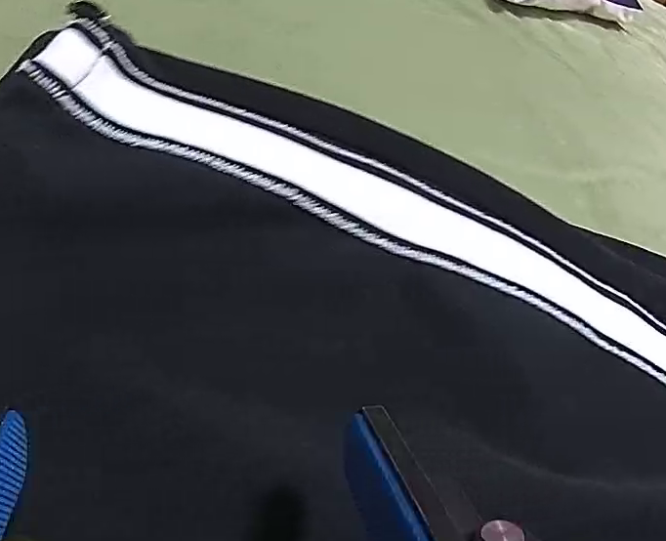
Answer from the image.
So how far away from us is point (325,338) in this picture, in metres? 0.205 m.
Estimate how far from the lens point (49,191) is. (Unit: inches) Estimated at 7.5 in.
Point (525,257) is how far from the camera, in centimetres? Somewhere near 27.6 cm.
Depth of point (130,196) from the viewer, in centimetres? Depth: 20.4 cm.
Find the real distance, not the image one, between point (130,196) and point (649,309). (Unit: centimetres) They're about 27.2 cm apart.
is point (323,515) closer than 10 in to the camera yes
